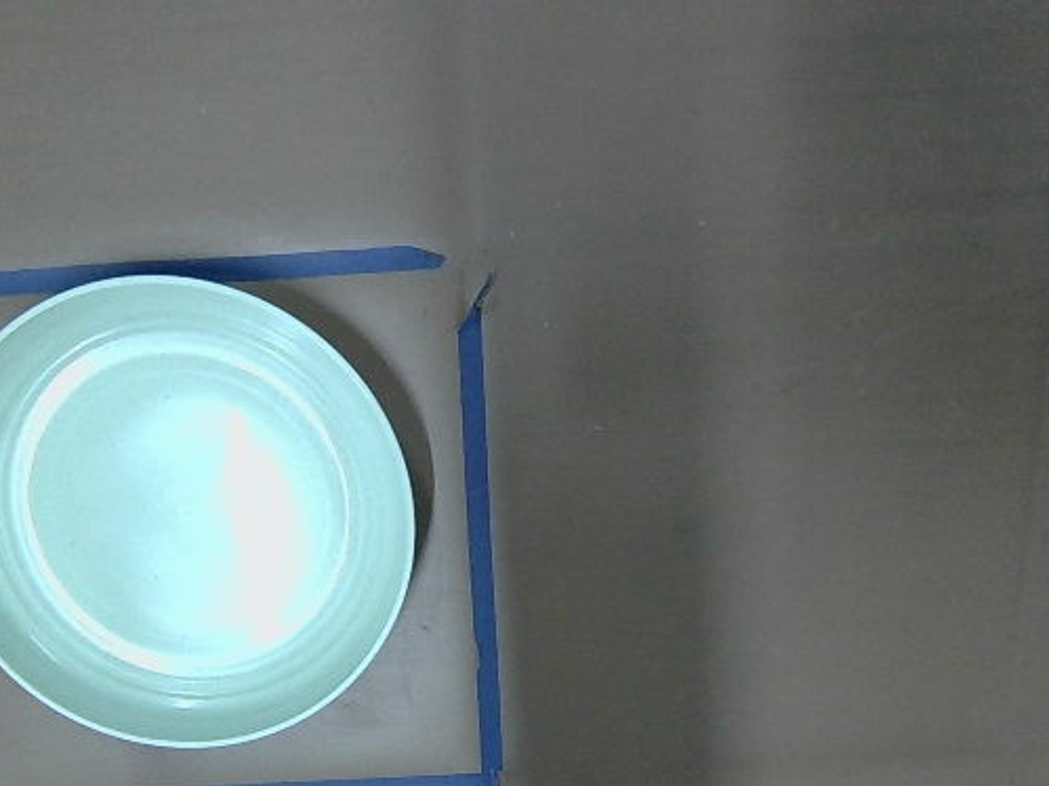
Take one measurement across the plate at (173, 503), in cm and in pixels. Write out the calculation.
Real span ≈ 19.8 cm
Opposite edges: (171, 278), (171, 745)
Span in the image = 745 - 278 = 467 px
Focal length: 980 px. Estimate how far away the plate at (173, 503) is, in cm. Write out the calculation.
Depth = focal length · real span / span in the image = 980 · 19.8 / 467 = 41.6 cm
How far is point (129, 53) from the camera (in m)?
0.373
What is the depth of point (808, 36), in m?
0.370
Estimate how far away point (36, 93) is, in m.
0.377
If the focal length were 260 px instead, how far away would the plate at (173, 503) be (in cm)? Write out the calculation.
Depth = focal length · real span / span in the image = 260 · 19.8 / 467 = 11.0 cm
